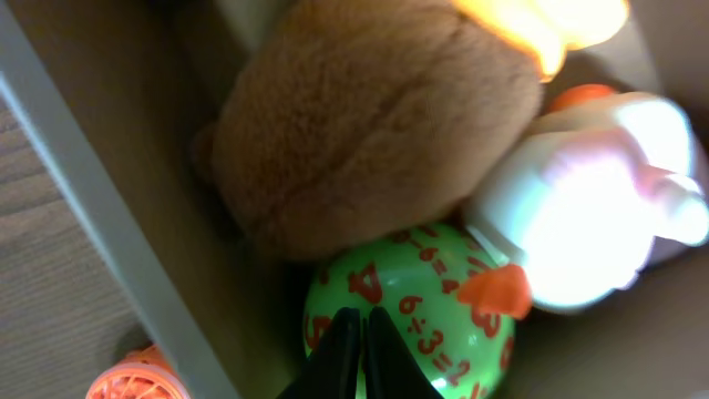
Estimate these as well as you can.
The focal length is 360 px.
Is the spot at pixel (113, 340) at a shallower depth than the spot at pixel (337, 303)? No.
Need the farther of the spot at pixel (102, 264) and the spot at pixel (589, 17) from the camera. spot at pixel (102, 264)
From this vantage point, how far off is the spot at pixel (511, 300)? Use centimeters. 8.3
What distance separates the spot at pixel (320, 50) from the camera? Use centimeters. 9.4
